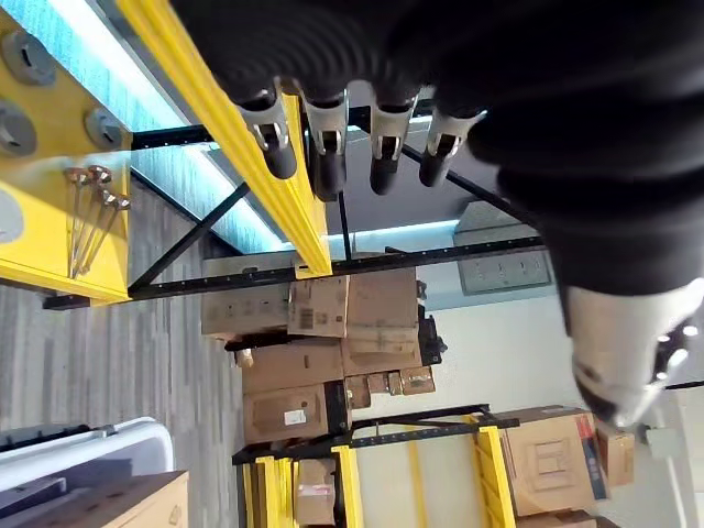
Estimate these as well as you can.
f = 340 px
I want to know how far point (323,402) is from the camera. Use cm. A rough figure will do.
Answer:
154 cm
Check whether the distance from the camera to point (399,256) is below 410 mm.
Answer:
nope
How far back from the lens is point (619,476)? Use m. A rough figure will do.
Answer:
1.68 m
